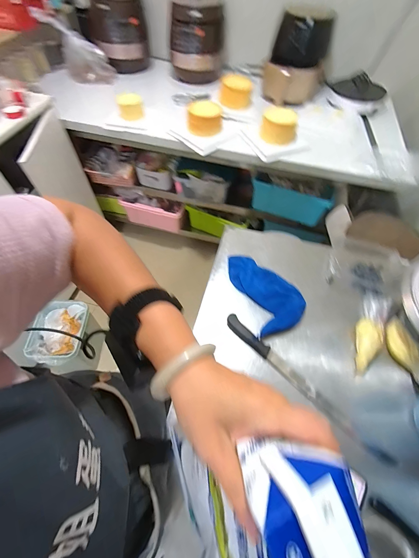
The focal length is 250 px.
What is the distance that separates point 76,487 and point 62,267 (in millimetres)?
181

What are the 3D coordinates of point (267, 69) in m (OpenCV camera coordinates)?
(0.264, -0.965, 1.160)

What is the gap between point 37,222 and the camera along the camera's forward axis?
0.217 m

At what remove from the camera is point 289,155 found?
102.5 centimetres

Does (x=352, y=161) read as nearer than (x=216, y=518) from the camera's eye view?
No

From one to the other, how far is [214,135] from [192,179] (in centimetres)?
23.2

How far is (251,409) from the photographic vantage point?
0.561 feet

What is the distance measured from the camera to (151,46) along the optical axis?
4.699 ft

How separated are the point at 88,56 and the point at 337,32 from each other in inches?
52.45

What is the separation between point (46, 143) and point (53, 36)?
25.59 inches

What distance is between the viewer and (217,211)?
1.423 m

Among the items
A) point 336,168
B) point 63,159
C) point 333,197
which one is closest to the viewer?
point 336,168

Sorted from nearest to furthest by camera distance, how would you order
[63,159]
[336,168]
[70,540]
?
[70,540]
[336,168]
[63,159]

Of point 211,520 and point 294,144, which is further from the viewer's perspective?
point 294,144

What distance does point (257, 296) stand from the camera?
652 mm

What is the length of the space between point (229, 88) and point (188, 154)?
1.154 feet

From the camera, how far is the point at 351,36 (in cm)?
131.4

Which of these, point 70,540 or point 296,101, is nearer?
point 70,540

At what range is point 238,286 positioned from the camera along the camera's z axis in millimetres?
670

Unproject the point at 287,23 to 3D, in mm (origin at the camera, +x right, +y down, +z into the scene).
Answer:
(349, -1151, 1138)

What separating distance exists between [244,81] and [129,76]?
713 millimetres

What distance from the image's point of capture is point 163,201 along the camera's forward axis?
62.07 inches

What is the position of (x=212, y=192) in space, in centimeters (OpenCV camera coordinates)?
(1.7, -44.4, 130.1)
